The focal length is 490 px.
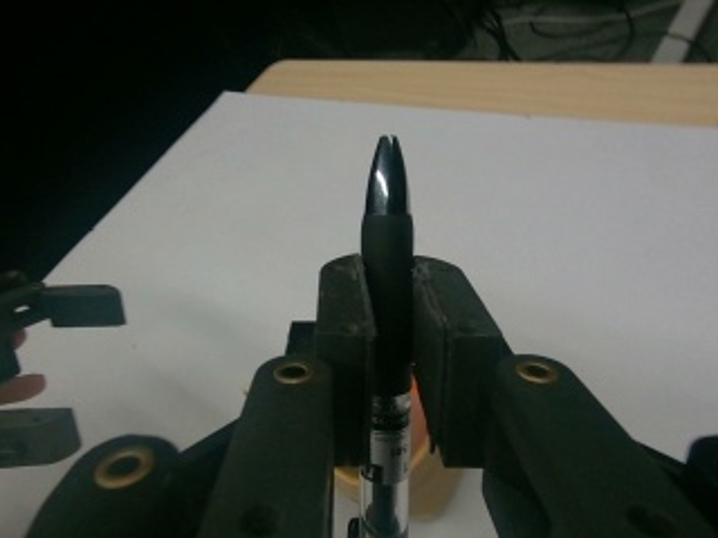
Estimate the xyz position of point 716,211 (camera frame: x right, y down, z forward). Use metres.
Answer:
(0.212, -0.034, 0.293)

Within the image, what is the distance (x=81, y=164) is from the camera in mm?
1175

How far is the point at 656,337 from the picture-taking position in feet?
0.862

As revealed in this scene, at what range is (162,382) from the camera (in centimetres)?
36.6

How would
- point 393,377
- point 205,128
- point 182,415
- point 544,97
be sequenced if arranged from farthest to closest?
point 205,128
point 544,97
point 182,415
point 393,377

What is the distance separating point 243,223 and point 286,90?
239mm

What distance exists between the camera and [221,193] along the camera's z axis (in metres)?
0.489

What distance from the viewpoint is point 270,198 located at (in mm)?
456

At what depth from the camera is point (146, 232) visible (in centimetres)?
49.3

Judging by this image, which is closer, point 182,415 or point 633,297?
point 633,297

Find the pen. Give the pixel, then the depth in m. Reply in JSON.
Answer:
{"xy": [387, 211], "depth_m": 0.088}

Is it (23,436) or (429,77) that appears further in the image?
(429,77)

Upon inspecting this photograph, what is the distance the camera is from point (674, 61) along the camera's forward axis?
1253mm

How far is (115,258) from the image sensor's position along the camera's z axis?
0.486m

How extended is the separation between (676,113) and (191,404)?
1.374 ft

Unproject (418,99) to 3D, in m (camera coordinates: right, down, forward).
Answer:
(0.060, -0.172, 0.497)

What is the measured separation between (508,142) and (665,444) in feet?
0.796

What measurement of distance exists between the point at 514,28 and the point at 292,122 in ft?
4.517
